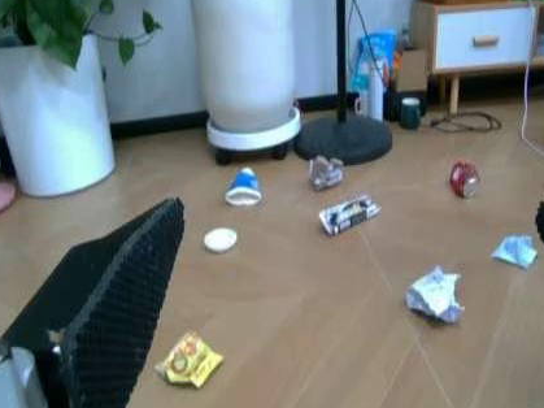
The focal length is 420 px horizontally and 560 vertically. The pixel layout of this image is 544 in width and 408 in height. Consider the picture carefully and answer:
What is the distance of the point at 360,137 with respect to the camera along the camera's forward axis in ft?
5.499

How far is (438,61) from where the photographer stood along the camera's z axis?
1813 millimetres

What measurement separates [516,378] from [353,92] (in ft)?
4.782

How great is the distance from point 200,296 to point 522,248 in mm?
825

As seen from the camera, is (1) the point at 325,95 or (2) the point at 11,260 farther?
(1) the point at 325,95

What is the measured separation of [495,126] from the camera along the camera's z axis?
173.1cm

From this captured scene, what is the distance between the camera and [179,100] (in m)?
2.080

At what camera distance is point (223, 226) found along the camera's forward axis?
1319 millimetres

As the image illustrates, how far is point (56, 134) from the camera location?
5.117 ft

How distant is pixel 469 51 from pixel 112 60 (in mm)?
1635

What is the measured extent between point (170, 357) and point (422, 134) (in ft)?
4.251

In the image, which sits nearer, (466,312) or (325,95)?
(466,312)

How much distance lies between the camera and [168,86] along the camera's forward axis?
6.747 ft

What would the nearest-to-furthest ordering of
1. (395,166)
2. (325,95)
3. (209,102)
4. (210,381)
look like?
(210,381)
(395,166)
(209,102)
(325,95)

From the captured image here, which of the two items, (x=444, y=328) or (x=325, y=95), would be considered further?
(x=325, y=95)

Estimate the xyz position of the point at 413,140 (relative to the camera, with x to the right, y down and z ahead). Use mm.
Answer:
(597, -199, 1708)

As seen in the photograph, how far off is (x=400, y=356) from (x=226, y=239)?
0.574 m

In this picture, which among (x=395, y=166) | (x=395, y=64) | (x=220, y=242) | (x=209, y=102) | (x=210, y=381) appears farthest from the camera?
(x=395, y=64)

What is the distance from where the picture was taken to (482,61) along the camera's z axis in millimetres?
1818

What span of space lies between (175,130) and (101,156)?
0.452 m

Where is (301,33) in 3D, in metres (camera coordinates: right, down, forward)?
(0.151, -0.626, 2.039)

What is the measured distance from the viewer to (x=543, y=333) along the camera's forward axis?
828 millimetres

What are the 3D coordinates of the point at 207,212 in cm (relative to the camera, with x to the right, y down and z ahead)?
(-20.8, 2.0, 141.2)
